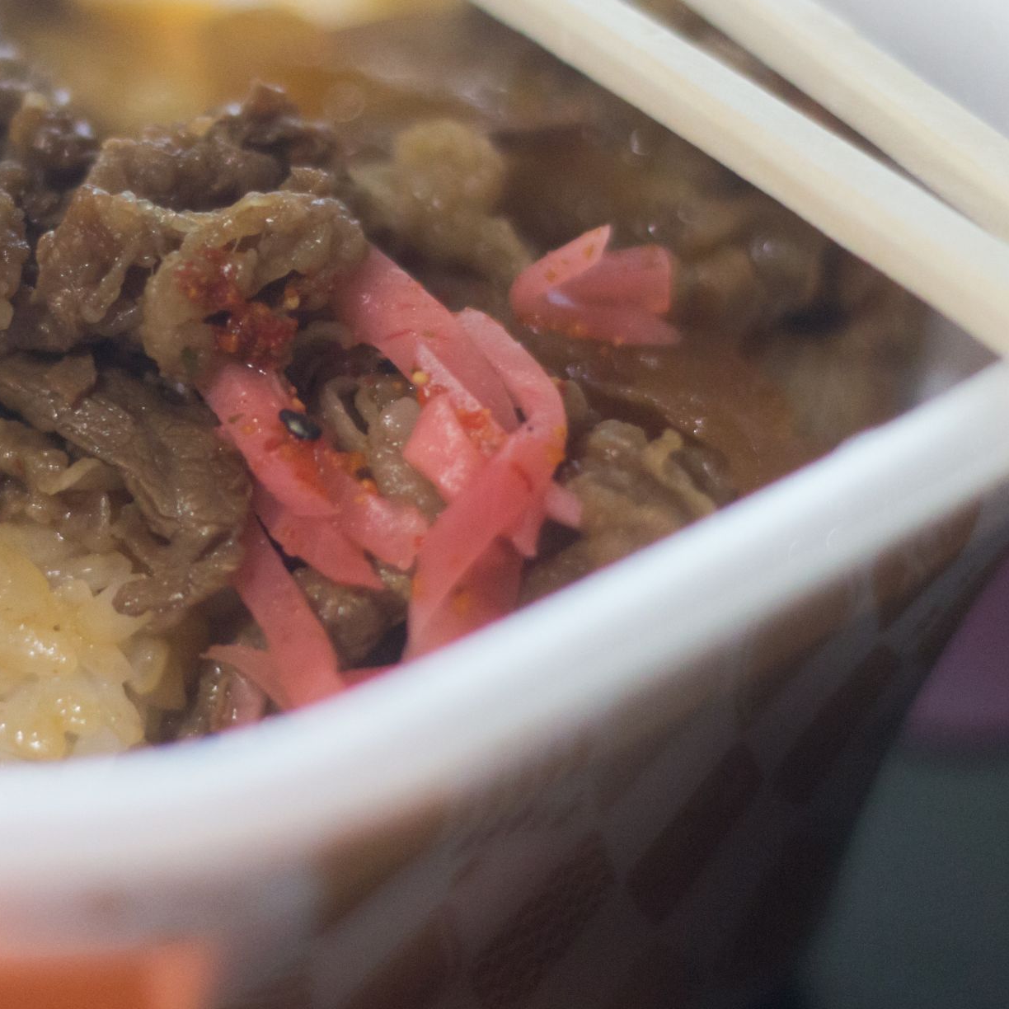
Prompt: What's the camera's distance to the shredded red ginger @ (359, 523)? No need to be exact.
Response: 6 in

